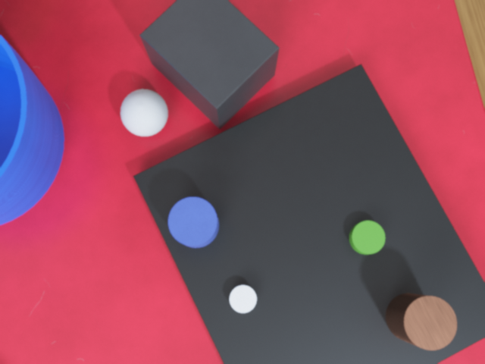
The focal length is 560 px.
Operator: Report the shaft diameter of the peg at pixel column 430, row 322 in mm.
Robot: 33 mm.
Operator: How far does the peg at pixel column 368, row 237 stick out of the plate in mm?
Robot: 11 mm.
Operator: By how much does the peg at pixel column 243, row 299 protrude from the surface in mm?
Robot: 10 mm.
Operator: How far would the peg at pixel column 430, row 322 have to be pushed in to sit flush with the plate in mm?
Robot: 45 mm.
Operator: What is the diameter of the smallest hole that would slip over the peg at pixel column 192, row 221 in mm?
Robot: 32 mm.
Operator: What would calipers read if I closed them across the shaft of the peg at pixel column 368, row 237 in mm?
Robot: 23 mm.
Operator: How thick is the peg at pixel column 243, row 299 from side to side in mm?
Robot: 18 mm.
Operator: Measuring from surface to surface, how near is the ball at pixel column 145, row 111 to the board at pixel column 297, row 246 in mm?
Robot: 21 mm.
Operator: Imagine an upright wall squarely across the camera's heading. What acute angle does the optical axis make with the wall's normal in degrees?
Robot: 81°.
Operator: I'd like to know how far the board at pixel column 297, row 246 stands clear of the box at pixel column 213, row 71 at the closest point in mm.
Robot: 6 mm.
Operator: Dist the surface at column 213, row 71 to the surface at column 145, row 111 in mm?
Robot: 58 mm.
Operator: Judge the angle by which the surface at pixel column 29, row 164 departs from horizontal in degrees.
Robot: 87°.
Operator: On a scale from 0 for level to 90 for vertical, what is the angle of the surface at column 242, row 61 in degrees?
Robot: 0°.
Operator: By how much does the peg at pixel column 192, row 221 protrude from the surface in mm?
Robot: 31 mm.
